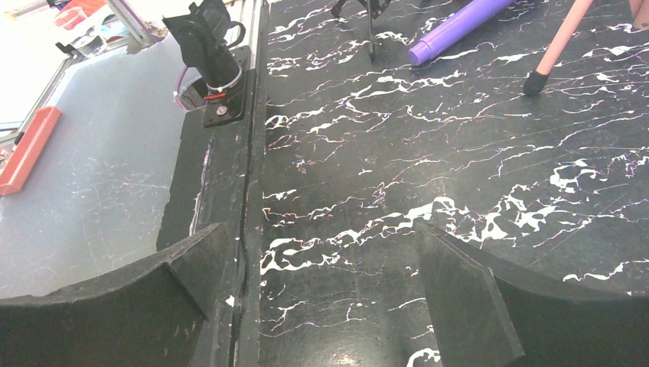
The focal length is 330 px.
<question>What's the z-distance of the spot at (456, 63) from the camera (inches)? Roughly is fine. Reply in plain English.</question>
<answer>Depth: 18 inches.</answer>
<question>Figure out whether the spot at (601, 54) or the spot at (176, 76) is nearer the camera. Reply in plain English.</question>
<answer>The spot at (601, 54), it seems.</answer>
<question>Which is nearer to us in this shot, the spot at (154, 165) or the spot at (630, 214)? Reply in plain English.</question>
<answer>The spot at (630, 214) is closest.</answer>
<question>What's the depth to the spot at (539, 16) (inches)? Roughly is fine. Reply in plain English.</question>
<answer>About 18 inches.</answer>
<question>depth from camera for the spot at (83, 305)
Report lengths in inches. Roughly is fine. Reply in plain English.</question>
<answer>3 inches or so.</answer>
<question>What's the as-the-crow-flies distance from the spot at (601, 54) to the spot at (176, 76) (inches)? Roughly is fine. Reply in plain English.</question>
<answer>Roughly 27 inches.</answer>
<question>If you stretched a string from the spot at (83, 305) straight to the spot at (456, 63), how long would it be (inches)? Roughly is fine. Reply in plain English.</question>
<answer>About 19 inches apart.</answer>
